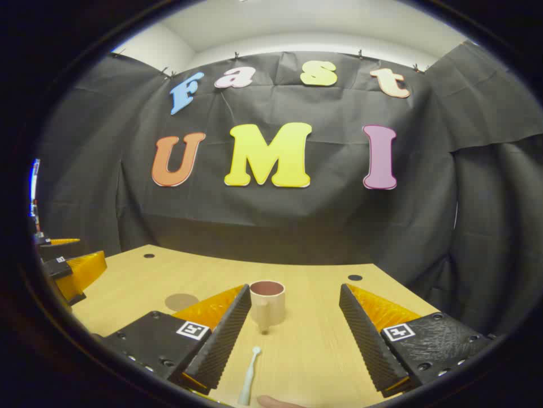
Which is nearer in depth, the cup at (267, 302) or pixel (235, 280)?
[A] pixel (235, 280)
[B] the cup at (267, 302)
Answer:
[B] the cup at (267, 302)
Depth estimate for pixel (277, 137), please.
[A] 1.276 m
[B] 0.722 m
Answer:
[B] 0.722 m
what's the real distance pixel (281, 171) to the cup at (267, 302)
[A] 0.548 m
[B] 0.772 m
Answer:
[A] 0.548 m
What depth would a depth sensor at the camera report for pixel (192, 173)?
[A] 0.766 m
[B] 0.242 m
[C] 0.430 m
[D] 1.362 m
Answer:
[A] 0.766 m
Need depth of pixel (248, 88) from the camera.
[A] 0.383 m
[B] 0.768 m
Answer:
[B] 0.768 m
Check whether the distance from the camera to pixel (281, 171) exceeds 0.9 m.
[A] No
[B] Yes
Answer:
[A] No
